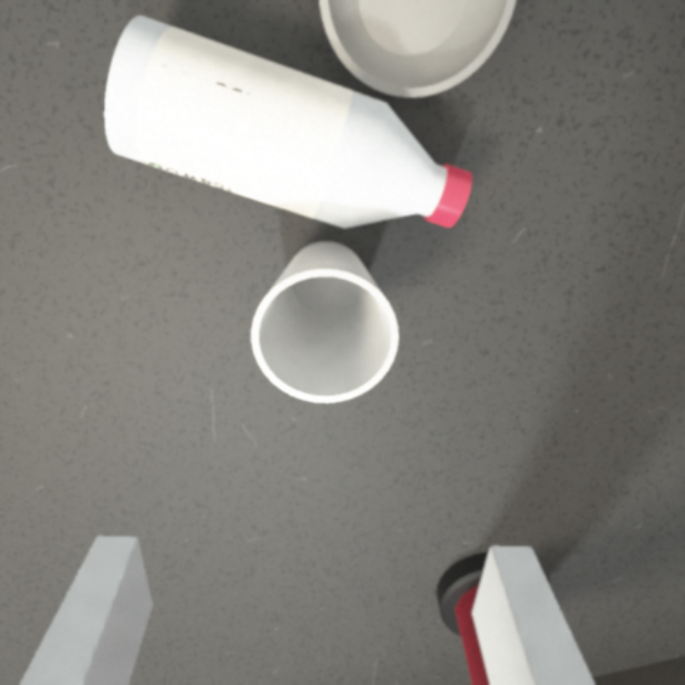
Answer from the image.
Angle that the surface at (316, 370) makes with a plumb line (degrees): 7°
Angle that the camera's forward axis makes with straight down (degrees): 25°
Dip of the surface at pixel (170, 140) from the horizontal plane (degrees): 24°
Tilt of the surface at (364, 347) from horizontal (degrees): 83°
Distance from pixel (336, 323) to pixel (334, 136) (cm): 12.2 cm
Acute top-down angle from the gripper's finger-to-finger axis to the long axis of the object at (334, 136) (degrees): 17°
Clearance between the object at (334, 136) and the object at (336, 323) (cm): 1.4 cm
